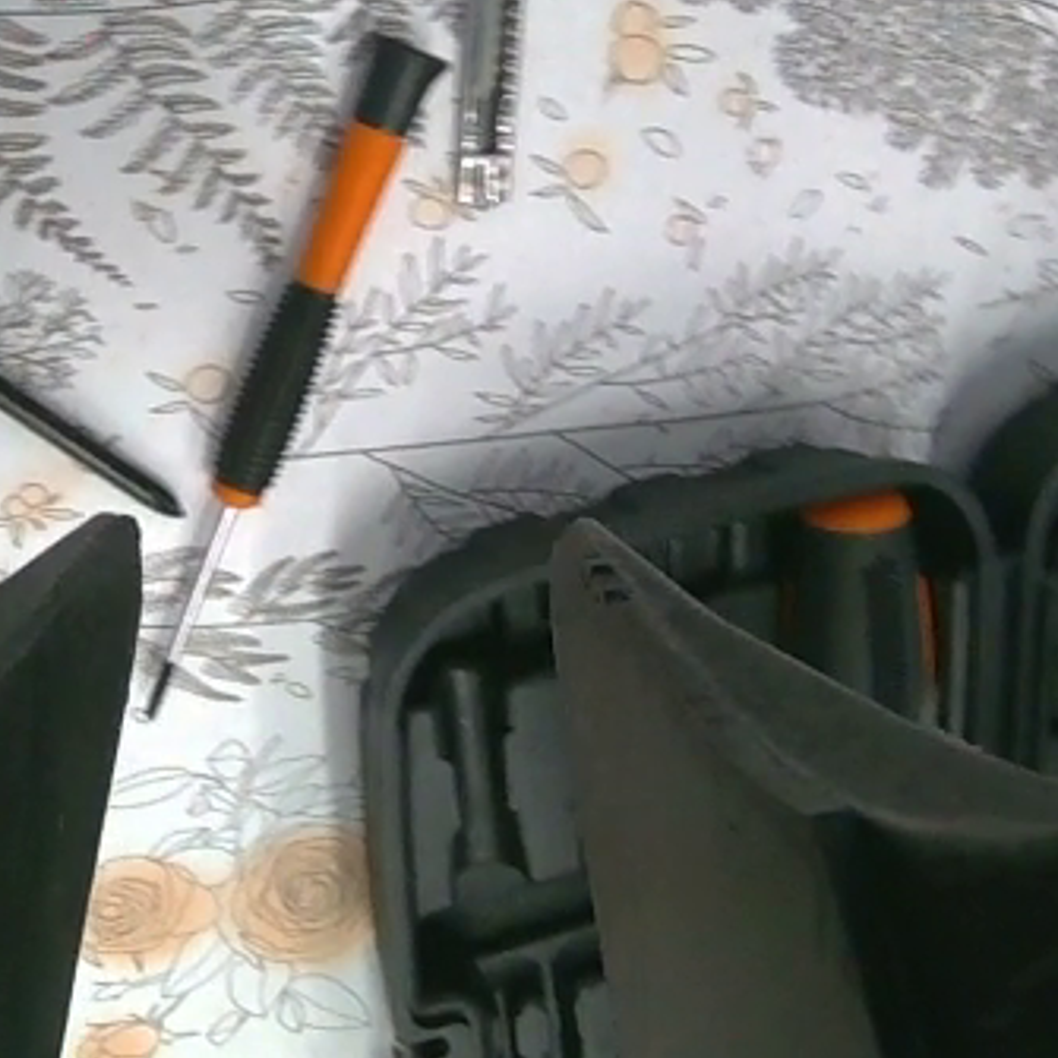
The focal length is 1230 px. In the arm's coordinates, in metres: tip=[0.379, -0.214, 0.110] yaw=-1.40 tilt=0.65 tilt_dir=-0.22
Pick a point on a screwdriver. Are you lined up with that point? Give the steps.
Screwdriver: pixel (270, 405)
Spot straight below the gripper: (211, 351)
Offset right in the picture ≈ 0.010 m
Offset up in the picture ≈ -0.009 m
Picture right, in the arm's axes = (cos(yaw), sin(yaw)) = (cos(-1.40), sin(-1.40)) = (0.170, -0.985)
Picture up, in the arm's axes = (-sin(yaw), cos(yaw)) = (0.985, 0.170)
Move = offset right * picture right + offset up * picture up = 0.010 * (0.170, -0.985) + (-0.009) * (0.985, 0.170) = (-0.007, -0.011) m
Target = tip + move = (0.379, -0.214) + (-0.007, -0.011) = (0.372, -0.225) m
Distance to move = sqrt((-0.007)^2 + (-0.011)^2) = 0.013 m
Lined up (within 0.02 m)? 0.013 < 0.02, so yes
